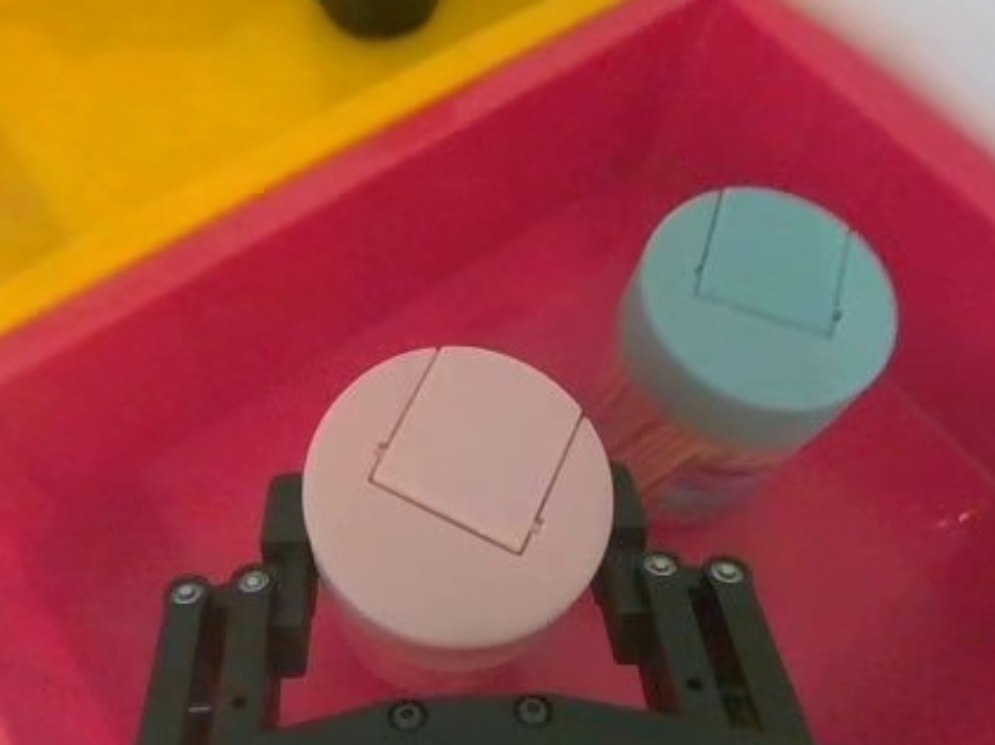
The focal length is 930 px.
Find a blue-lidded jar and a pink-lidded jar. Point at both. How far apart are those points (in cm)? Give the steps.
Blue-lidded jar: at (758, 321), depth ~ 17.2 cm
Pink-lidded jar: at (456, 493), depth ~ 14.3 cm
Gap across the image ~ 6.3 cm
Depth gap = 17.2 - 14.3 = 2.9 cm
Straight-line distance = sqrt(gap across the image**2 + depth gap**2) = sqrt(6.3**2 + 2.9**2) = 6.9 cm
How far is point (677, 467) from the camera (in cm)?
19.8
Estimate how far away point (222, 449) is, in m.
0.239
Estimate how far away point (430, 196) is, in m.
0.225
